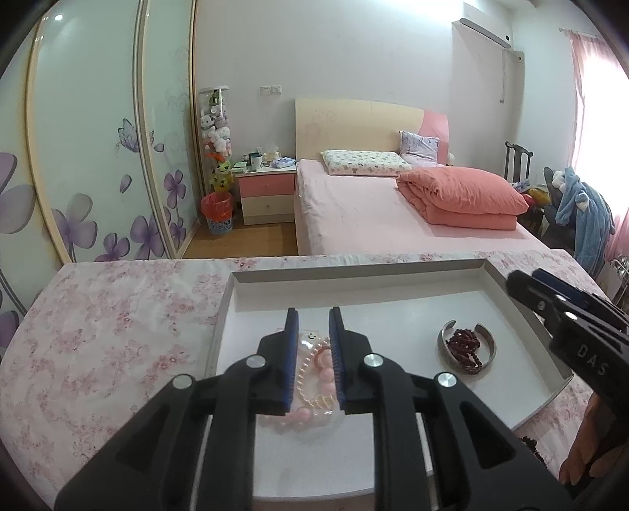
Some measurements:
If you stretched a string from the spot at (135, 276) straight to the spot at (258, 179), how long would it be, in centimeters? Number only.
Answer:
158.7
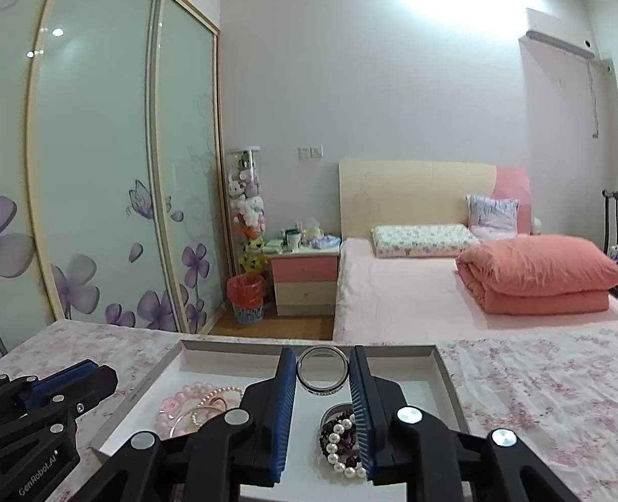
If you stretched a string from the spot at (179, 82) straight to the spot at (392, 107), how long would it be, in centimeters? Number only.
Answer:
144.7
